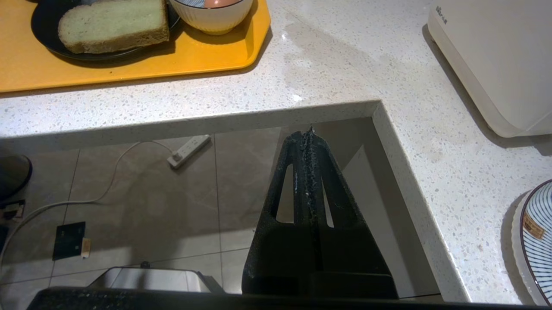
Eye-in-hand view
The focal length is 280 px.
Seen from the camera, pixel <177, 165> lies at a depth of 126 cm.
distance from pixel <367, 208> to pixel <177, 165> is roughly 96 cm
Of pixel <364, 175> and pixel <254, 47>, nearest the camera position is pixel <254, 47>.
